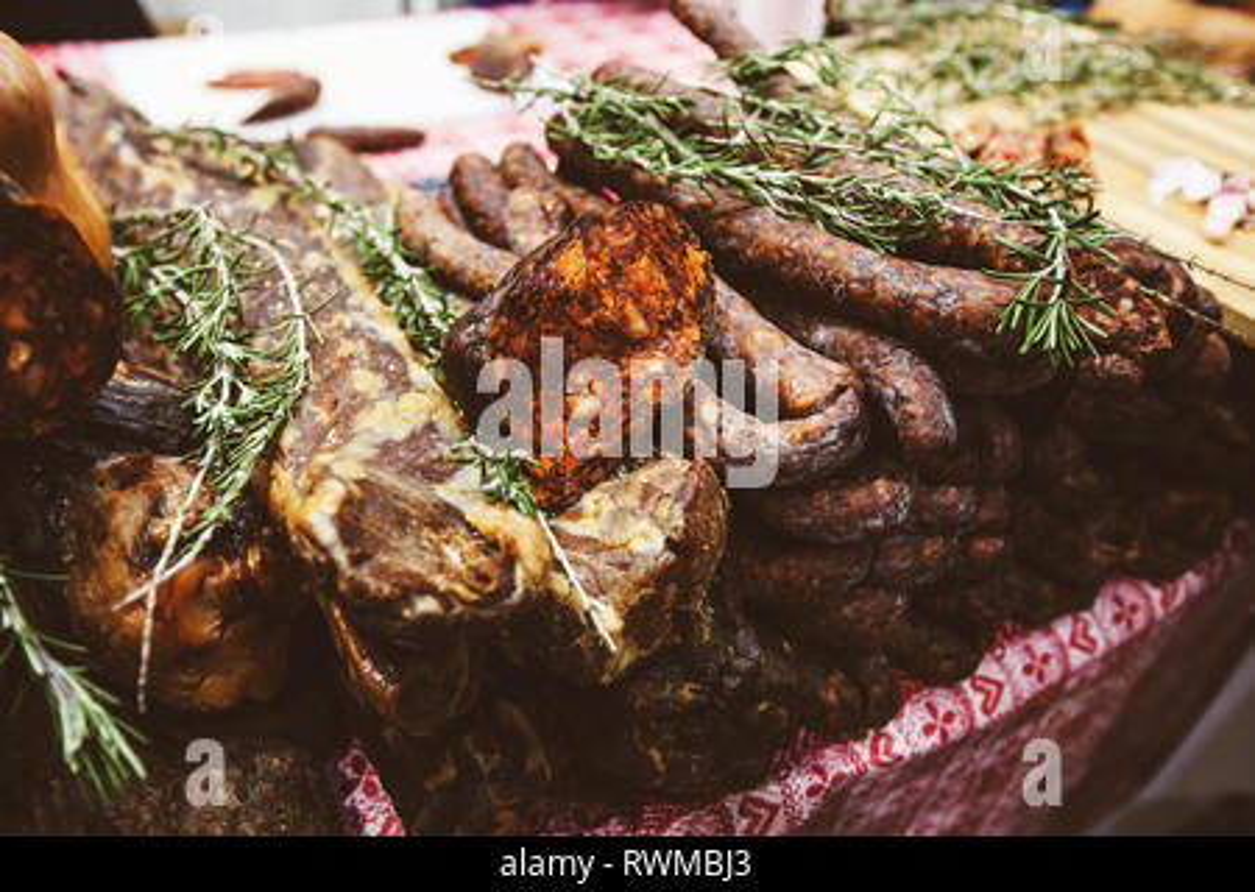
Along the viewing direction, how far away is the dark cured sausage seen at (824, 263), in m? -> 0.412m.
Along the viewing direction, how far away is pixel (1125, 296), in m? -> 0.415m.
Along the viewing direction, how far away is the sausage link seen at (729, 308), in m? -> 0.411m.
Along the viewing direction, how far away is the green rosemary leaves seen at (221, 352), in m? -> 0.389m.
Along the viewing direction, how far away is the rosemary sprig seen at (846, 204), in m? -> 0.437m.
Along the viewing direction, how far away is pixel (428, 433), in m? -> 0.374m.
